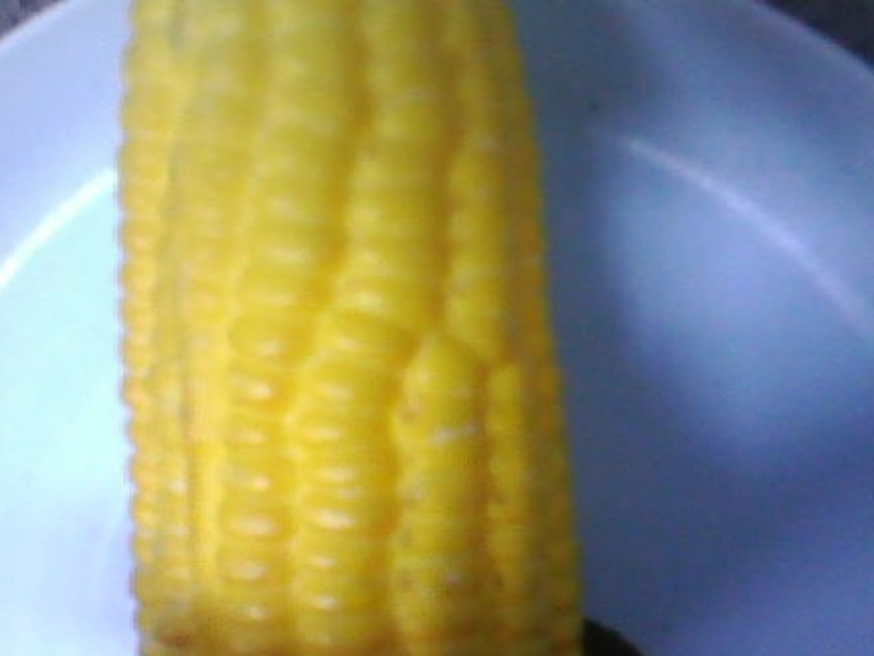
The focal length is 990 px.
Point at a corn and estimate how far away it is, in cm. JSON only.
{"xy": [359, 596], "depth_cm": 8.8}
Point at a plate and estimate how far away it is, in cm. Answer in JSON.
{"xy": [767, 223], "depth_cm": 11.8}
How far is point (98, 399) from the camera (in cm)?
14.8
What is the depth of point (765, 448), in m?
0.128
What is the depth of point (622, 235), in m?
0.128
